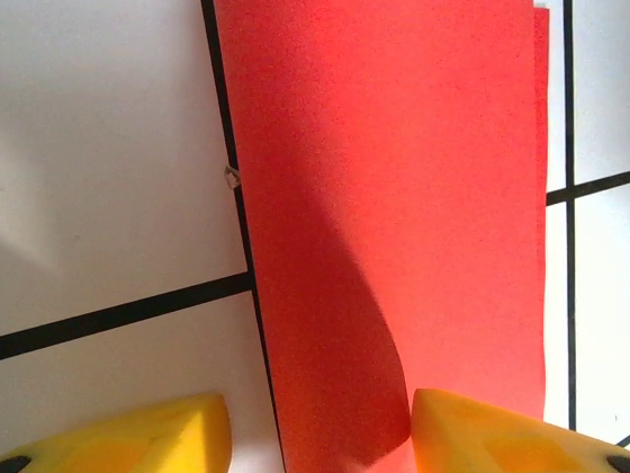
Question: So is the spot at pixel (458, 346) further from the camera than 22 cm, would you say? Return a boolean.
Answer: False

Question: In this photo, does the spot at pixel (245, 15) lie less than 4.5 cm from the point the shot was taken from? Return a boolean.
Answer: False

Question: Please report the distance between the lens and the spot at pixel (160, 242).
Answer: Approx. 8.1 cm.

